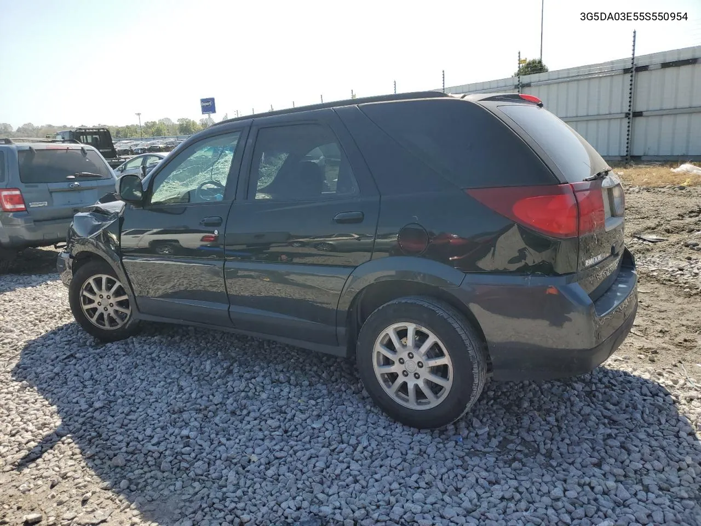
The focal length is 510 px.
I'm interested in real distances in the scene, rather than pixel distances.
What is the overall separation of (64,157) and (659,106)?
536 inches

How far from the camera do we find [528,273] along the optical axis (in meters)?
2.62

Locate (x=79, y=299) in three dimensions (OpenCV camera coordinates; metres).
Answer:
(-2.59, 0.35, 4.82)

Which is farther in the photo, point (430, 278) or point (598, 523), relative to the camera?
point (430, 278)

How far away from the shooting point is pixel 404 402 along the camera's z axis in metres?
3.08

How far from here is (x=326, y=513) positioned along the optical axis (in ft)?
8.14

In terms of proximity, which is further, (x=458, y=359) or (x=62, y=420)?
(x=62, y=420)

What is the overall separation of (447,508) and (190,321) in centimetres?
258

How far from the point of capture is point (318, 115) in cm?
344

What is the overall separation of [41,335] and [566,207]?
16.7ft

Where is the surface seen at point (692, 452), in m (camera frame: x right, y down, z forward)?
(1.85, 1.02, 2.73)

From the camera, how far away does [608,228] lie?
2.96 metres

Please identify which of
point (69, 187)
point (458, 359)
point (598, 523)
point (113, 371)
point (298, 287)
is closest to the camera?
point (598, 523)

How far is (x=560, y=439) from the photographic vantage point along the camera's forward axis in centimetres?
293

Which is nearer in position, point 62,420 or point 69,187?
point 62,420

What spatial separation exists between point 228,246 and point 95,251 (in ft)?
5.57

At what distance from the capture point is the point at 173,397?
3697 millimetres

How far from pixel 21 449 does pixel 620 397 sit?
12.6 ft

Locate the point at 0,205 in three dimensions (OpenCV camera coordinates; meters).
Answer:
(-4.99, -0.82, 7.21)

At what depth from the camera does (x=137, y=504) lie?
2645mm

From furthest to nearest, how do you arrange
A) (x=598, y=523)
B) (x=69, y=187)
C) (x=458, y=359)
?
(x=69, y=187)
(x=458, y=359)
(x=598, y=523)

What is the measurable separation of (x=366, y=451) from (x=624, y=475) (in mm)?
1361

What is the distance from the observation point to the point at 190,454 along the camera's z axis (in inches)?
119
